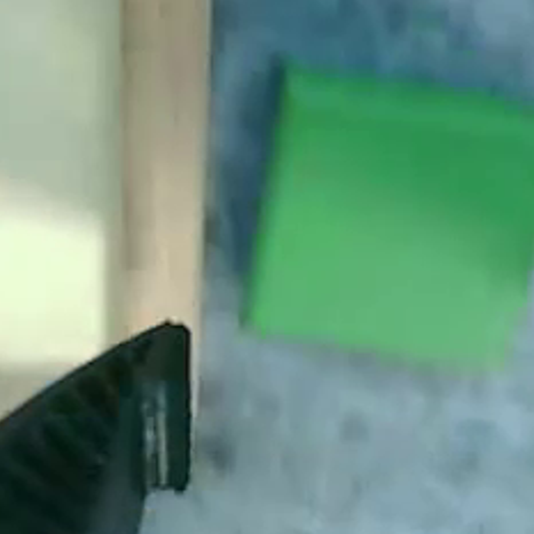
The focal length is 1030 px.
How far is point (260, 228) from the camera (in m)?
0.130
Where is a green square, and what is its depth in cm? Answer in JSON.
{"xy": [409, 193], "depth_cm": 12.5}
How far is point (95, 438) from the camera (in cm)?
10.2
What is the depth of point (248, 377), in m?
0.150
